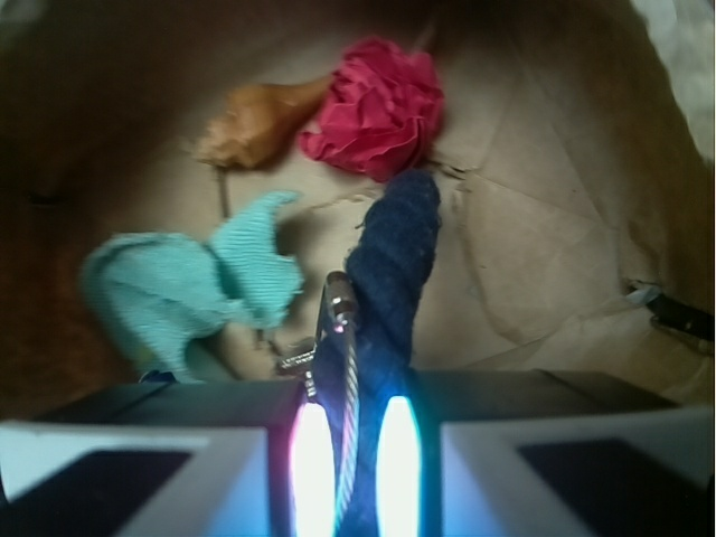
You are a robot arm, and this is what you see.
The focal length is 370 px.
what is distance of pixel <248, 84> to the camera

16.1 cm

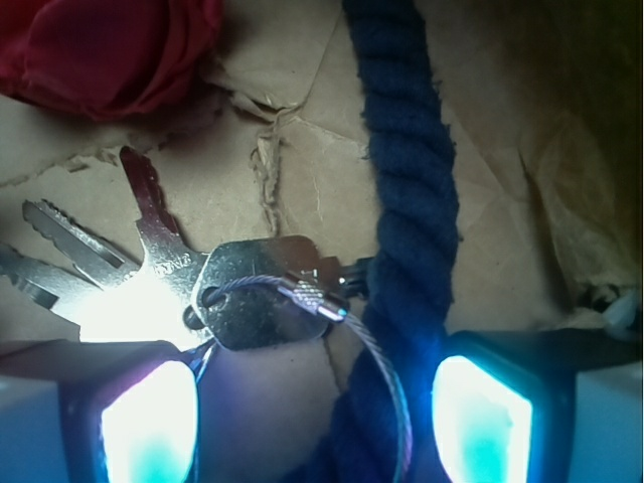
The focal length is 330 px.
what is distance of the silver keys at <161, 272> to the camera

7.5 cm

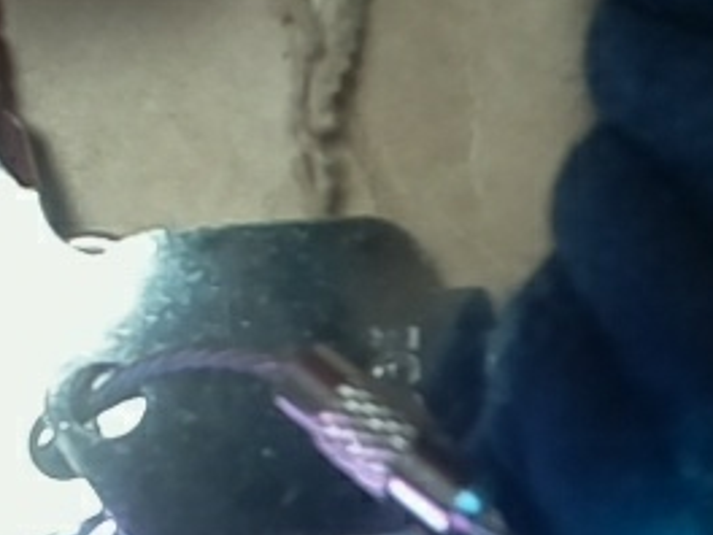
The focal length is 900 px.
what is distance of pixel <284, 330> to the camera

6.4 cm

